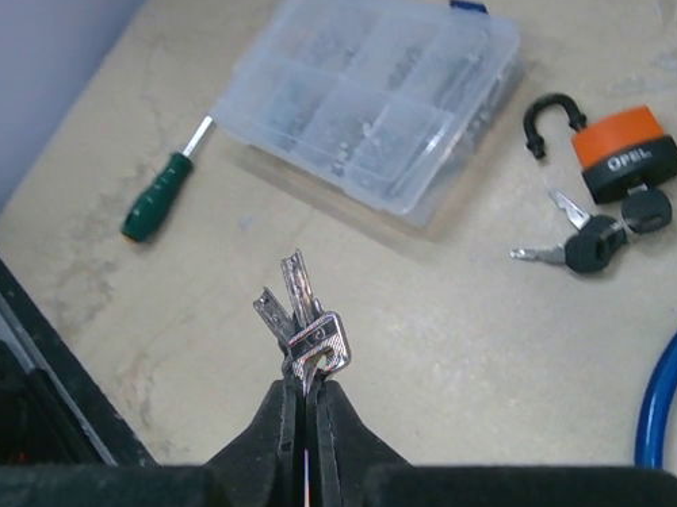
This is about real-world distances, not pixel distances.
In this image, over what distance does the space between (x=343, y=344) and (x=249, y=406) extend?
0.874ft

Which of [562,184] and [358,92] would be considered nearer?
[562,184]

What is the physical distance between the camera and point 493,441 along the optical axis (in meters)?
0.312

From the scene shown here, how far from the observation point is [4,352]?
1.762ft

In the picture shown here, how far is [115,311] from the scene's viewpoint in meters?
0.496

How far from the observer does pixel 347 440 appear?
3.70 inches

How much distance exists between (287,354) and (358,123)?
10.40 inches

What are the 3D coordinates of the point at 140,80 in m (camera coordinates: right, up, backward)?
(-0.207, 0.180, -0.609)

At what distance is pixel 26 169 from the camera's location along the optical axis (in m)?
0.689

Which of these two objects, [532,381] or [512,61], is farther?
[512,61]

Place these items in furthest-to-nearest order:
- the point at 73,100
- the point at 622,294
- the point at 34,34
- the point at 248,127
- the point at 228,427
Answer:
the point at 73,100
the point at 34,34
the point at 248,127
the point at 228,427
the point at 622,294

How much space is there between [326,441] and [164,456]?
1.186 feet

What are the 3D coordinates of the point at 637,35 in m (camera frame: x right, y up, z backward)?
(0.179, 0.131, -0.361)

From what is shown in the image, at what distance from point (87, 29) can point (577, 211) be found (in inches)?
23.21

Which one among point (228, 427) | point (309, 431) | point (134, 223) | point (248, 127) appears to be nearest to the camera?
point (309, 431)

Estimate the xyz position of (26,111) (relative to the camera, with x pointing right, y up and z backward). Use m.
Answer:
(-0.358, 0.163, -0.662)

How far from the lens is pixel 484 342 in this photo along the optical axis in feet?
1.097

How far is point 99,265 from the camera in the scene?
20.85 inches

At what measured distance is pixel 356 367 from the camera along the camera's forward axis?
1.203ft

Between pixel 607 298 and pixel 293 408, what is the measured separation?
0.252 m

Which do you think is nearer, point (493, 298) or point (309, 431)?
point (309, 431)

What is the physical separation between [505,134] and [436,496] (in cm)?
37.1

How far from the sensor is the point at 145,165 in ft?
1.809
